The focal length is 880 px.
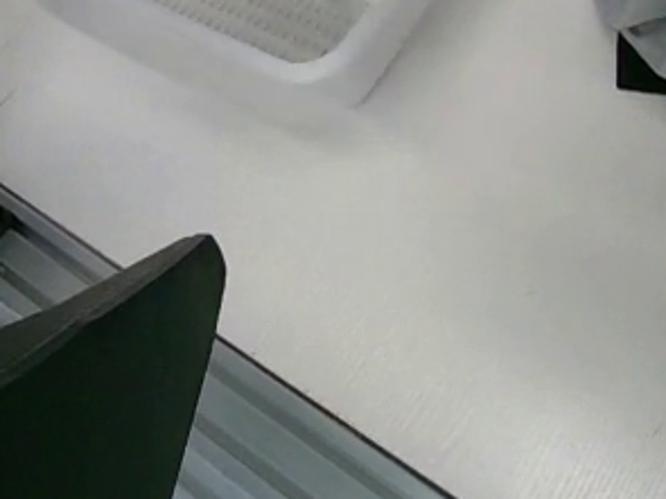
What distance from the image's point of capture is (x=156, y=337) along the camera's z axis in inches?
5.06

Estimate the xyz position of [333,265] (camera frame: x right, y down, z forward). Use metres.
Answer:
(0.001, 0.009, 0.584)

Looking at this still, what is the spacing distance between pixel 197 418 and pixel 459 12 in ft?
1.083

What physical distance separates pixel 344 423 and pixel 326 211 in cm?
14.2

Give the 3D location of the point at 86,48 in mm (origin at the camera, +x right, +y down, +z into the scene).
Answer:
(-194, -161, 726)

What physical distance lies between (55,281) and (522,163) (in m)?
0.330

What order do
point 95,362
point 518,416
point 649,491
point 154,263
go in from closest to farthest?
1. point 95,362
2. point 154,263
3. point 649,491
4. point 518,416

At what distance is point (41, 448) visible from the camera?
0.099 metres

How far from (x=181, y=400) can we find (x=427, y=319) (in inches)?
16.48

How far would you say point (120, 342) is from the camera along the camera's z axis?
117mm

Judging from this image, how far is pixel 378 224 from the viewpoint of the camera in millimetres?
585

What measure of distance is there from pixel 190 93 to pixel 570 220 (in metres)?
0.304

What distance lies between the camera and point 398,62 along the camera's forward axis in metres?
0.629

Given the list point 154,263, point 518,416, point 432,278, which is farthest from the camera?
point 432,278

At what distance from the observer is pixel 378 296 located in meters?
0.566

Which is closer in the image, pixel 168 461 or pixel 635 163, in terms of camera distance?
pixel 168 461

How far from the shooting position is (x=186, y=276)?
0.139 m

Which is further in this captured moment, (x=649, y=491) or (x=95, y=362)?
(x=649, y=491)

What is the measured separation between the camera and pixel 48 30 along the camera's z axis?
748mm

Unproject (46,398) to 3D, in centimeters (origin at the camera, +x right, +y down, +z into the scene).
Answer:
(-2.9, 1.5, 9.9)

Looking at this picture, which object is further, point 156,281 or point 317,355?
point 317,355

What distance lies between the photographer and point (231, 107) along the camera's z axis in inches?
25.91

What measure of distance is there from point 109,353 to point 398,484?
1.398ft
